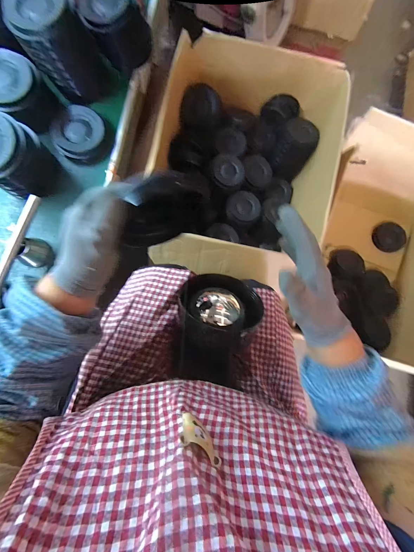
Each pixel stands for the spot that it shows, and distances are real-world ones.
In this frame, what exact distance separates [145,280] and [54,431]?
24.3cm

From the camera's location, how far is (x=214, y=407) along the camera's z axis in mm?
263

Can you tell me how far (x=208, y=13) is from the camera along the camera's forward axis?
3.045 ft

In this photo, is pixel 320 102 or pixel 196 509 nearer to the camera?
pixel 196 509

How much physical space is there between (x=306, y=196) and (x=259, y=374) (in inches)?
24.97

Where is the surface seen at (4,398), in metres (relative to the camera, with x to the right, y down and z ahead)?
(-0.211, 0.127, 0.242)

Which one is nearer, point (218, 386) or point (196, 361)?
point (218, 386)

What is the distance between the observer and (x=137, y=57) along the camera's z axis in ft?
1.89

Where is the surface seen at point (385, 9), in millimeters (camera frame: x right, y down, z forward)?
(1063, -1584, 1384)

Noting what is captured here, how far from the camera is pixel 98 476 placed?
191mm

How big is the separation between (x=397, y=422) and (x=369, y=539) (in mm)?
148

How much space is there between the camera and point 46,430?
222mm

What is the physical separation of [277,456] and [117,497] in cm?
14.5

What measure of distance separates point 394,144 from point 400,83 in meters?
1.04

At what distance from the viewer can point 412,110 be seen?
4.853ft

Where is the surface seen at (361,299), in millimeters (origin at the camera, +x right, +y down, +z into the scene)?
(595, 91, 893)

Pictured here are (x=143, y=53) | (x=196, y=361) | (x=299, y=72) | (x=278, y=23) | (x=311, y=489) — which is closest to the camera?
(x=311, y=489)

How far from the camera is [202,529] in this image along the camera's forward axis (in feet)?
0.50

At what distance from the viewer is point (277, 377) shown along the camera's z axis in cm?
40.9

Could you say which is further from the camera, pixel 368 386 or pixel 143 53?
pixel 143 53

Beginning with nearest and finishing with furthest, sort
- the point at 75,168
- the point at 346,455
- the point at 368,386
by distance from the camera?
1. the point at 346,455
2. the point at 368,386
3. the point at 75,168

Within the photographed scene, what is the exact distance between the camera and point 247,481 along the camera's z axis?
8.06 inches

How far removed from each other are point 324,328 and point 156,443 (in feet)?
0.71
